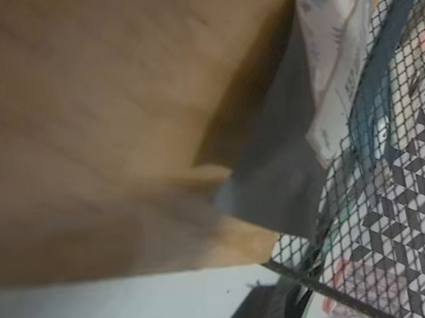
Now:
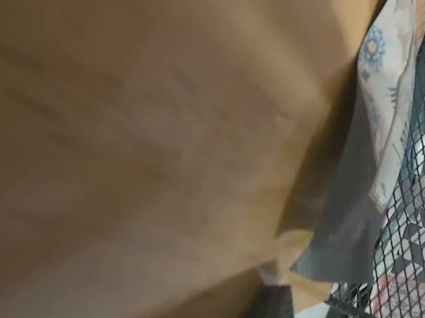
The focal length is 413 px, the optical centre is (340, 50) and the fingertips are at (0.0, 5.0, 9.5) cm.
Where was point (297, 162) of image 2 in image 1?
[221, 86]
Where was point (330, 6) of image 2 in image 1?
out of view
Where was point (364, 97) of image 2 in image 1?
[302, 29]
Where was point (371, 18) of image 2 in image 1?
out of view
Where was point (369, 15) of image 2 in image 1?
out of view
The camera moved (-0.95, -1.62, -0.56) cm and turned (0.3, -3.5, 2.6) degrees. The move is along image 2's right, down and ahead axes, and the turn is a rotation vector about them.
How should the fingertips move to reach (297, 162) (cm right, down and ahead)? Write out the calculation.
In image 1: (221, 86)
Lens distortion: small
Corrected for the turn = (221, 86) rotated by (-0.3, 3.5, -2.6) degrees = (250, 92)
Parallax in y = 92 − 162 = -70 px
Pixels from centre = 92 − 50 = 42 px
Depth = (focal length × move down − pixels from centre × move ahead) ÷ parallax = (413 × (-1.62) − 42 × (-0.56)) ÷ (-70) = (-669.06 − (-23.52)) ÷ (-70) = -645.54 ÷ (-70) = 9.2 cm
Right of the camera = (x − centre x) × depth ÷ focal length = (297 − 340) × 9.2 ÷ 413 = -1.0 cm
Down from the camera = (y − centre y) × depth ÷ focal length = (162 − 50) × 9.2 ÷ 413 = 2.5 cm
From the fingertips = (right, down, depth) − fingertips = (-1.0, 2.5, 9.2) − (0.0, 5.0, 9.5) = (-1.0, -2.5, -0.3) cm
Would the fingertips close on that exact spot? no
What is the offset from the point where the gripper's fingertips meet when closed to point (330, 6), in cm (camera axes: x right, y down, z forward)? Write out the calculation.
In image 1: out of view, so can't triangulate
Depth ≈ 9.1 cm
Right of the camera = (x − centre x) × depth ÷ focal length = (330 − 340) × 9.1 ÷ 413 = -0.2 cm
Down from the camera = (y − centre y) × depth ÷ focal length = (6 − 50) × 9.1 ÷ 413 = -1.0 cm
From the fingertips = (right, down, depth) − fingertips = (-0.2, -1.0, 9.1) − (0.0, 5.0, 9.5) = (-0.2, -6.0, -0.4) cm
Would the fingertips close on that exact spot? no
